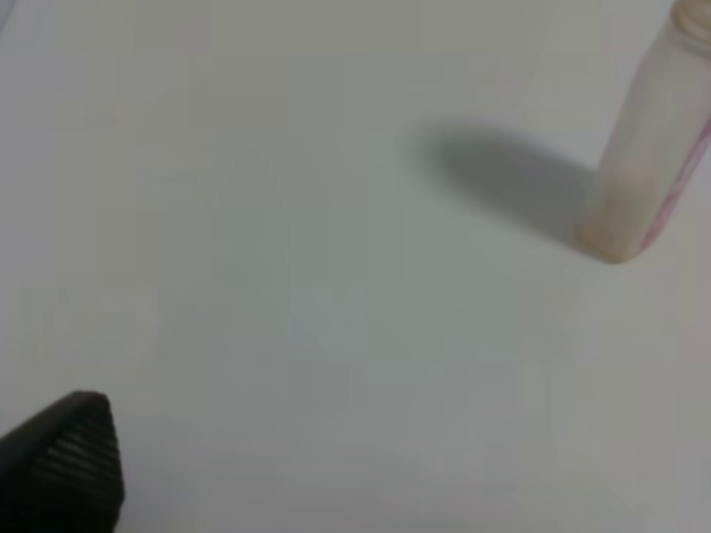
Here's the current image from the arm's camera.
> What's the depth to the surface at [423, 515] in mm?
334 mm.
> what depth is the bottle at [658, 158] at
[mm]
364 mm.
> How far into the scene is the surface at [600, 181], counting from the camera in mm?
405 mm.
